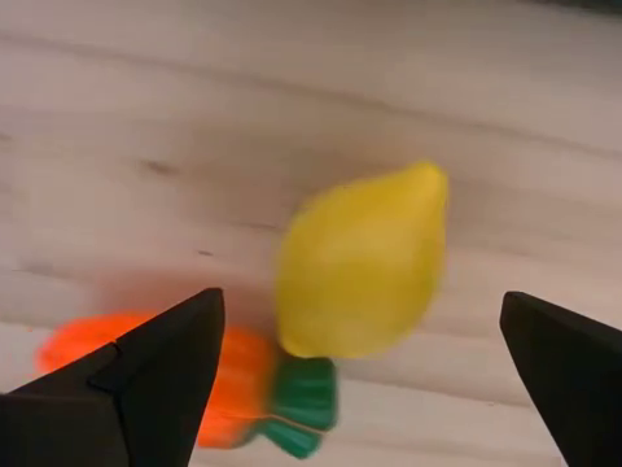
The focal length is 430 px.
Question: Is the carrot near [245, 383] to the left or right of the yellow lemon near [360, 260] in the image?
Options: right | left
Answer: left

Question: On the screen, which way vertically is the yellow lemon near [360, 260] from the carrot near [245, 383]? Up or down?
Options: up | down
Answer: up

